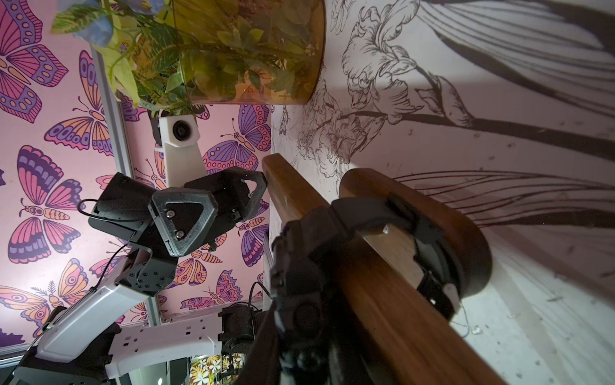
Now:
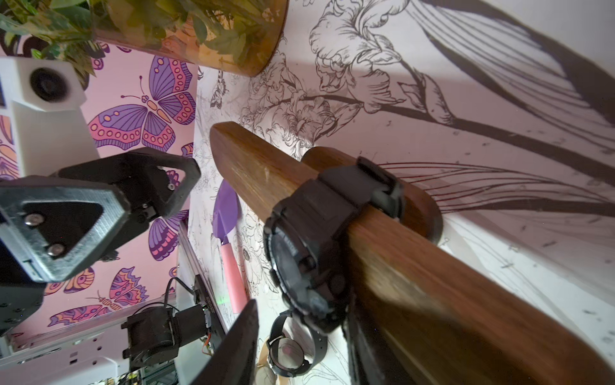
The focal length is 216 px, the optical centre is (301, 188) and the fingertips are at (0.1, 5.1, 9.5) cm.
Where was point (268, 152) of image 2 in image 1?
[291, 180]
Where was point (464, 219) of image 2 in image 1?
[495, 236]
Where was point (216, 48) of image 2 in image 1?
[274, 87]
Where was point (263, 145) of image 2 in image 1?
[291, 173]
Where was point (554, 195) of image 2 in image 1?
[608, 206]
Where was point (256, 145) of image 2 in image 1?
[285, 174]
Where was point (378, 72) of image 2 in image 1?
[397, 82]
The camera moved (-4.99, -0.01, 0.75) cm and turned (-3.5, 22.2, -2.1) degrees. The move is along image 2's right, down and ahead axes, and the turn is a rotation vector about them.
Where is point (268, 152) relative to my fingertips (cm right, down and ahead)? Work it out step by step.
In image 1: (291, 180)
Lens distortion: small
Without the rotation = (291, 180) rotated by (3.5, -22.2, 2.1) degrees = (201, 163)
Shift in x = 201 - 268 = -67 px
Pixels from centre = 201 - 301 = -100 px
Depth = (focal length * move right - pixels from centre * move ahead) / shift = (216 * (-4.99) - (-100) * 0.75) / (-67) = (-1077.84 - (-75)) / (-67) = -1002.84 / (-67) = 15.0 cm
Right of the camera ≈ -2.3 cm
Down from the camera ≈ -2.3 cm
From the fingertips = (right, down, depth) - fingertips = (-2.3, -2.3, 15.0) - (0.1, 5.1, 9.5) = (-2.4, -7.4, 5.5) cm
Between the fingers? no
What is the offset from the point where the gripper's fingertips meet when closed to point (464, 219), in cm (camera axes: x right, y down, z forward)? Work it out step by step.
In image 1: (495, 236)
Lens distortion: small
Without the rotation = (495, 236) rotated by (3.5, -22.2, 2.1) degrees = (376, 218)
Shift in x = 376 - 464 = -88 px
Pixels from centre = 376 - 301 = 75 px
Depth = (focal length * move right - pixels from centre * move ahead) / shift = (216 * (-4.99) - 75 * 0.75) / (-88) = (-1077.84 - 56.25) / (-88) = -1134.09 / (-88) = 12.9 cm
Right of the camera ≈ 9.7 cm
Down from the camera ≈ 1.7 cm
From the fingertips = (right, down, depth) - fingertips = (9.7, 1.7, 12.9) - (0.1, 5.1, 9.5) = (9.6, -3.4, 3.4) cm
Between the fingers? no
